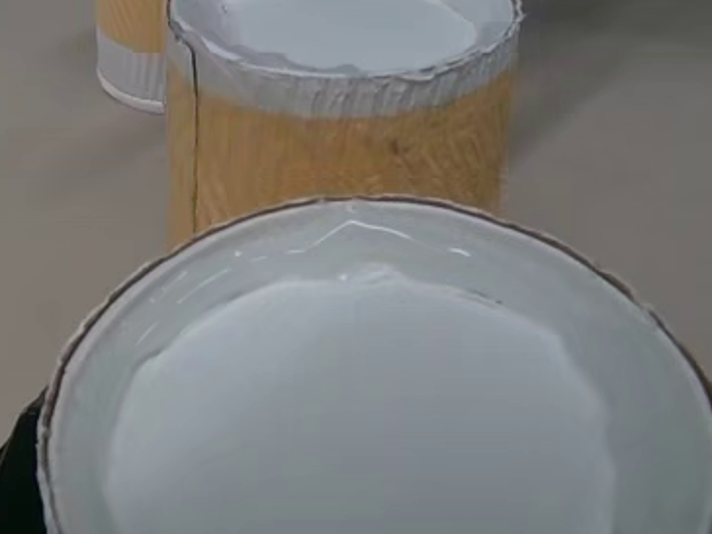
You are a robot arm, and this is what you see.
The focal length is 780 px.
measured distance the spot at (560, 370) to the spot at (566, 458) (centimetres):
0.8
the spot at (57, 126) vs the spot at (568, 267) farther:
spot at (57, 126)
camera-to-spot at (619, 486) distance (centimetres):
6.2
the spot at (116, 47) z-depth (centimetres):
23.4
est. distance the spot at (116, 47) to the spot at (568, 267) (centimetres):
19.6
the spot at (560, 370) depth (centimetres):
6.8
